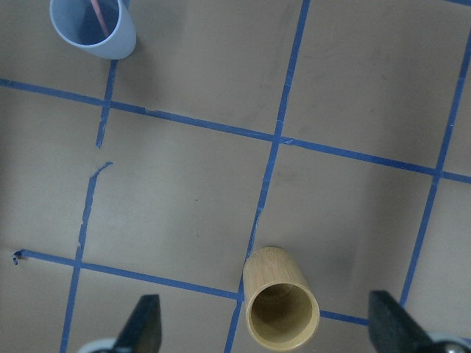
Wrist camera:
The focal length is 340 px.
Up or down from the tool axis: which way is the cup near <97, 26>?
Up.
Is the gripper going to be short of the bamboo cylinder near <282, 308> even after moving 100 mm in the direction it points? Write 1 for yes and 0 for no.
1
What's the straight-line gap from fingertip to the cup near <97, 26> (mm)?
441 mm.
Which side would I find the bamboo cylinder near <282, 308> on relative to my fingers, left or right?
Right.
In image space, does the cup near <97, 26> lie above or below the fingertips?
Above.
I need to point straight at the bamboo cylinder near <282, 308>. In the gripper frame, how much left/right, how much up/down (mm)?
Right by 49 mm, down by 155 mm.
